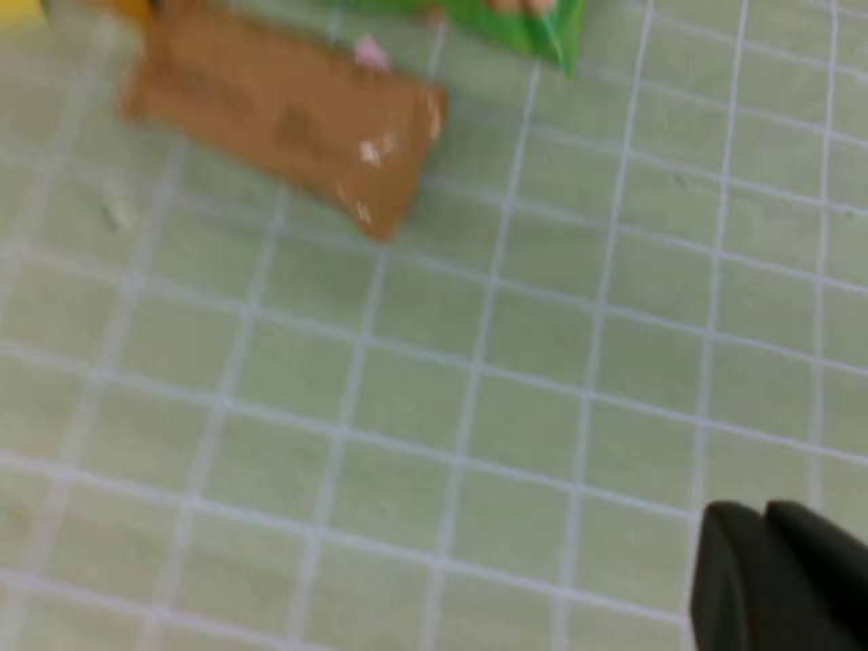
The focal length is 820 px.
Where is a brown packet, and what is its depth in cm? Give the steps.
Location: (285, 109)
Edge pixels: (254, 165), (315, 39)
Apparent span = √((315 − 254)² + (165 − 39)²) = 140 px
Real span ≈ 5.4 cm
Depth = focal length × real span / apparent span = 820 × 5.4 / 140 = 31.6 cm
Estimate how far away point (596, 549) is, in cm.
32.6
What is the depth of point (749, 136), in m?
0.402
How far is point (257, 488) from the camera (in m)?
0.316
